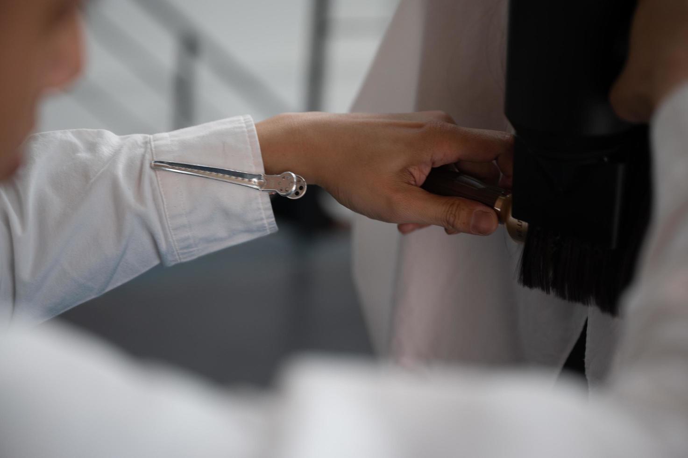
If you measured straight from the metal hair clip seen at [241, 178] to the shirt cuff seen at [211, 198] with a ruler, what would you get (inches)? Around 0.9 inches.
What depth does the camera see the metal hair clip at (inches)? Depth: 24.1 inches.
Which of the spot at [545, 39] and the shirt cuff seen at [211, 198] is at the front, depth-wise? The spot at [545, 39] is the nearer one.
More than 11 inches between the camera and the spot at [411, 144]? Yes
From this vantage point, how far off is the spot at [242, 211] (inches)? Around 24.3 inches.
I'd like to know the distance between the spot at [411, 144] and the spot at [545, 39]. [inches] Around 5.6 inches, point to point.
